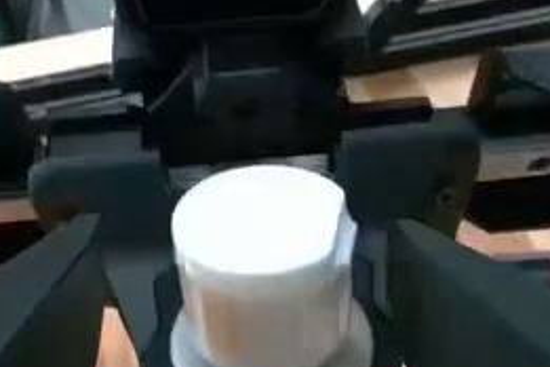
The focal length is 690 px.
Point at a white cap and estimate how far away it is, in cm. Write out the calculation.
Position in the image: (262, 224)
Endpoints: (182, 272), (348, 272)
Size in pixels = 348 - 182 = 166 px
Real size ≈ 2.3 cm
Depth = focal length × real size / size in pixels = 690 × 2.3 / 166 = 9.6 cm
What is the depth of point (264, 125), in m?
0.16
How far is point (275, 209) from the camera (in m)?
0.10
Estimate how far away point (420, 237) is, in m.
0.10
